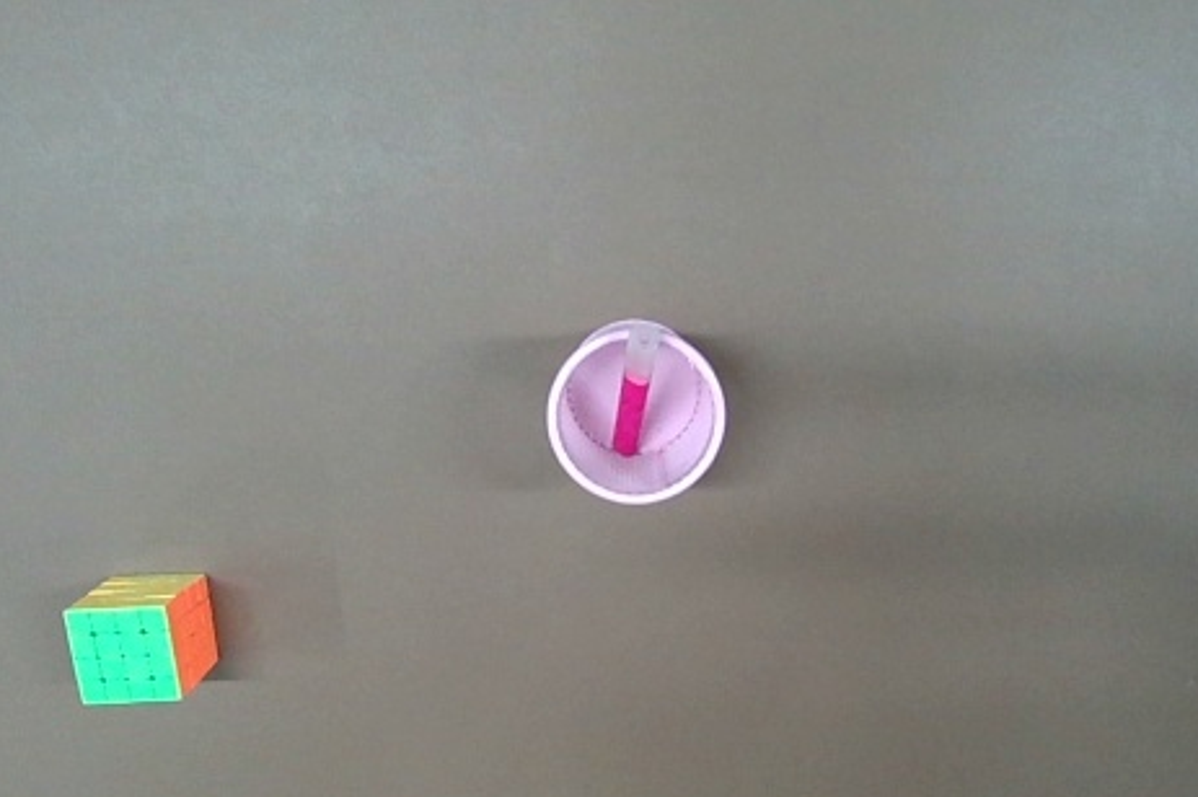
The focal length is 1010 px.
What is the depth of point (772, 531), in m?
0.630
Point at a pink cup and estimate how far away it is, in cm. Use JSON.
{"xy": [674, 456], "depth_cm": 57.4}
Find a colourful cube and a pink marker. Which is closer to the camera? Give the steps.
Colourful cube: pixel (141, 635), depth ≈ 57.7 cm
Pink marker: pixel (645, 337), depth ≈ 49.5 cm
Depths: 49.5 < 57.7
Closer to the camera: pink marker
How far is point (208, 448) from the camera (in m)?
0.609
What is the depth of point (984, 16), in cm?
55.4
